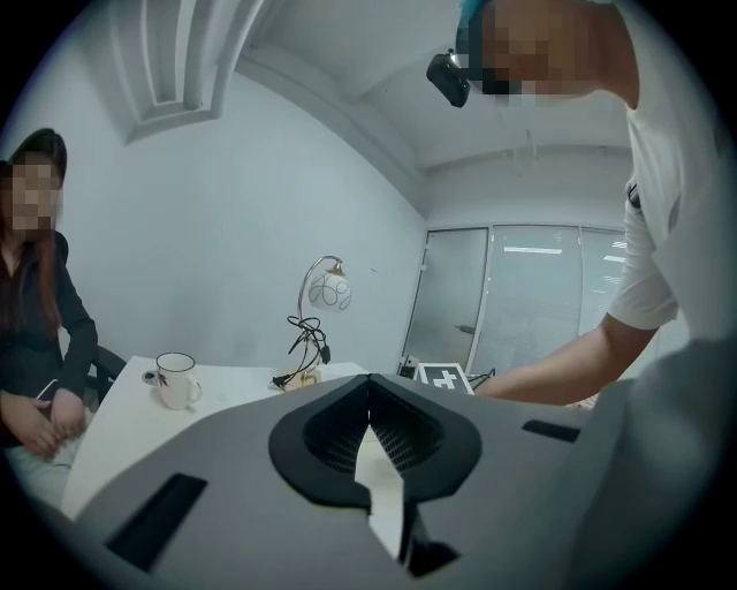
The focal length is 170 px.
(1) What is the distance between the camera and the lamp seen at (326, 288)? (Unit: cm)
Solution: about 47.5 cm
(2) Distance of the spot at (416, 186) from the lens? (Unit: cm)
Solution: about 256.6 cm
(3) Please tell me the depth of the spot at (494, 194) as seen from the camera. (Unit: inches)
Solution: about 73.1 in
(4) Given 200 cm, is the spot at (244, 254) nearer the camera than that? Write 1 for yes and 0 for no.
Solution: 1
